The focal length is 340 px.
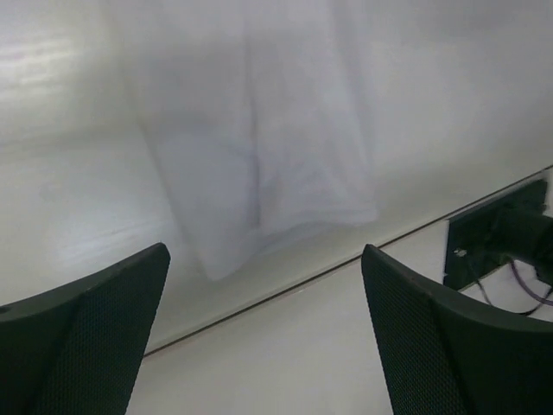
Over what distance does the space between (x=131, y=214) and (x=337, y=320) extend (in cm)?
23.6

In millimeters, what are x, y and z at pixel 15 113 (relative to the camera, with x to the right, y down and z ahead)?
(-147, -55, 189)

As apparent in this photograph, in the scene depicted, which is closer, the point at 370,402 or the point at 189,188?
the point at 189,188

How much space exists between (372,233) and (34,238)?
289 millimetres

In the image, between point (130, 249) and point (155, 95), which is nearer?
point (155, 95)

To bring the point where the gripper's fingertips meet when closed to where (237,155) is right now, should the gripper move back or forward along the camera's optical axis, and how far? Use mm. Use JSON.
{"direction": "forward", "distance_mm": 108}

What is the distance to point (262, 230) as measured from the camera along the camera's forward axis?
0.948 feet

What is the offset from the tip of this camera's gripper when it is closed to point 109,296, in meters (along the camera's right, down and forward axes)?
(-0.042, 0.008, -0.052)

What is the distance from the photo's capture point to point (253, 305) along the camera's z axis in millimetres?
310

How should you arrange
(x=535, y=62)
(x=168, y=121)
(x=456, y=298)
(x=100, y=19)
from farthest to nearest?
1. (x=535, y=62)
2. (x=168, y=121)
3. (x=100, y=19)
4. (x=456, y=298)

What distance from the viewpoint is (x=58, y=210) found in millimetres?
215

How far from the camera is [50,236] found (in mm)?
217

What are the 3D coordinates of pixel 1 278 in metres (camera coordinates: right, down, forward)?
(-0.174, 0.043, 0.212)

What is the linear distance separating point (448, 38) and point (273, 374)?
1.203 ft

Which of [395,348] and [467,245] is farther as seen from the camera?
[467,245]

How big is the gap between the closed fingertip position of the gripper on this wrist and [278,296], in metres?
0.18

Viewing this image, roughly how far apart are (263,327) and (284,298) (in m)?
0.03

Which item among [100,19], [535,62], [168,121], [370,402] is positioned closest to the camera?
[100,19]

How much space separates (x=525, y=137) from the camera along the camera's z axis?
421mm

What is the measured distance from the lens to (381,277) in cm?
11.9

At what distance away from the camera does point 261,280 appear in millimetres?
305

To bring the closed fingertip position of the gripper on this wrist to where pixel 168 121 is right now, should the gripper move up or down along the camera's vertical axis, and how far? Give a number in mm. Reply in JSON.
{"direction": "up", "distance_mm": 77}

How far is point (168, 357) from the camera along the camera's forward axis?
0.927ft

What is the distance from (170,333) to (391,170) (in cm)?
25.2

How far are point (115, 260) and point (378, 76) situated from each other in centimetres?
25.8

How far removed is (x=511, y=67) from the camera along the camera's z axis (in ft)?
1.20

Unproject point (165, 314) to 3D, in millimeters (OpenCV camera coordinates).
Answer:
(-90, 83, 273)
